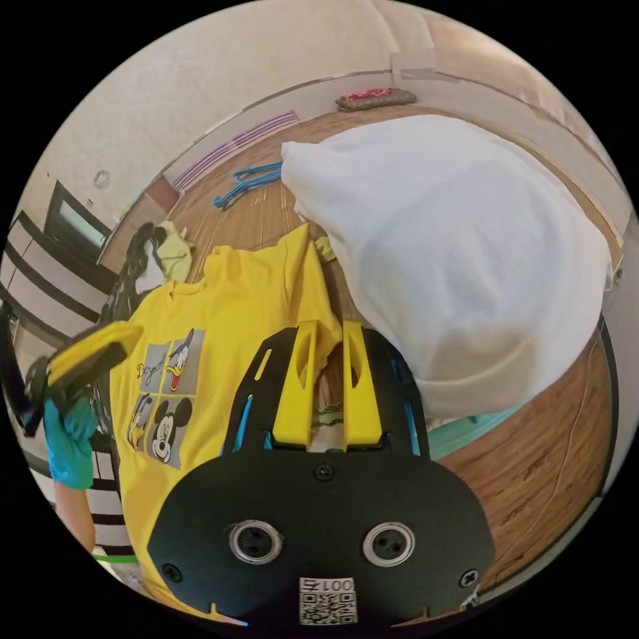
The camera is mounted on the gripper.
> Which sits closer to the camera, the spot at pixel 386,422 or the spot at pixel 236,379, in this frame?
the spot at pixel 386,422
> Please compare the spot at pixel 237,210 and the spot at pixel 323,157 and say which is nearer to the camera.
the spot at pixel 323,157
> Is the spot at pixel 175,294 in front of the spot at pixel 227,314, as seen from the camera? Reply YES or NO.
NO
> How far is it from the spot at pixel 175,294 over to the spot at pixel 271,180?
411 mm
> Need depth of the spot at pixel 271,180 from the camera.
441 mm
